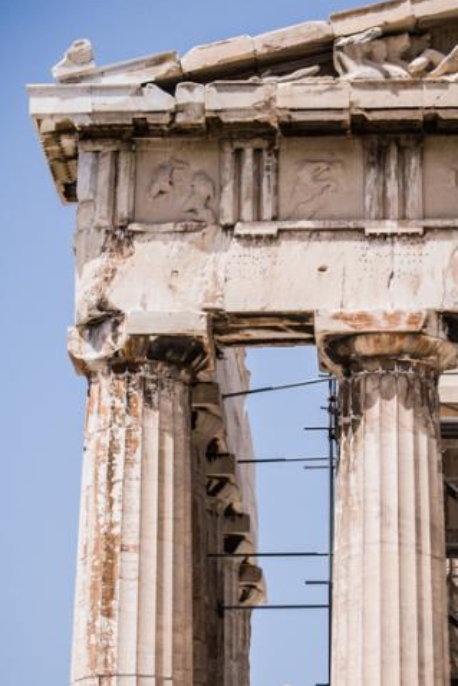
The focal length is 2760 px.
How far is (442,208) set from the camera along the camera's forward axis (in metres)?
33.4

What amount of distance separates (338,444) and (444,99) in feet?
14.2

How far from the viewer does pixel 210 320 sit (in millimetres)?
32988

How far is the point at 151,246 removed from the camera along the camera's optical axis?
33.4 metres

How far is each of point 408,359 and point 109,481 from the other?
383 centimetres

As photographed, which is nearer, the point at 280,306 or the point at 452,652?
the point at 280,306

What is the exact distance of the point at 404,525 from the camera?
31998mm

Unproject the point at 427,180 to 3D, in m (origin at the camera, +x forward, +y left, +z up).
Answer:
(33.50, -2.41, 1.98)

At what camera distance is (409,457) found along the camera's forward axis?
3239cm

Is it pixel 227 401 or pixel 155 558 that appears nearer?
pixel 155 558

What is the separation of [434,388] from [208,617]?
264 inches

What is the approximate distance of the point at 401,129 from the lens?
33490 millimetres

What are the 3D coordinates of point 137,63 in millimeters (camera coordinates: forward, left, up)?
(33718, 1120, 3405)

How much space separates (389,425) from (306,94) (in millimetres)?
4184

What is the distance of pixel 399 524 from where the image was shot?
3197 centimetres

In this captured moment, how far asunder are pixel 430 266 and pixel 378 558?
12.1ft

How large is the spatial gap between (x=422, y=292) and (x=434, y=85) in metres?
2.53

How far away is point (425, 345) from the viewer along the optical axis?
32688 millimetres

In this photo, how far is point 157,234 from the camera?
33394 mm

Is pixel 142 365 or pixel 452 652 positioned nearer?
pixel 142 365

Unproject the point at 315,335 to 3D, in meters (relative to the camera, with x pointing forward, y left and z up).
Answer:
(32.87, -1.03, 0.09)
